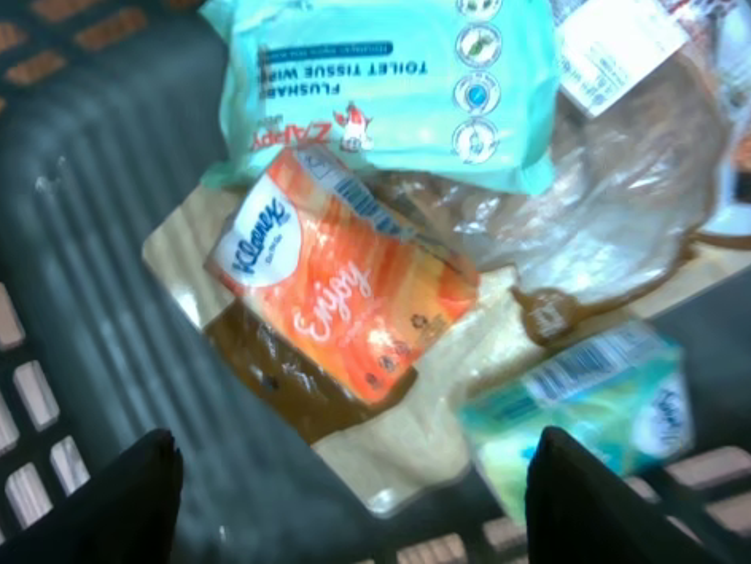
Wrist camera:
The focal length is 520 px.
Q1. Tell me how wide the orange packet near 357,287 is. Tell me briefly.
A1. Maybe 2.0 inches.

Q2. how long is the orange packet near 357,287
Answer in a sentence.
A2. It comes to about 2.8 inches.

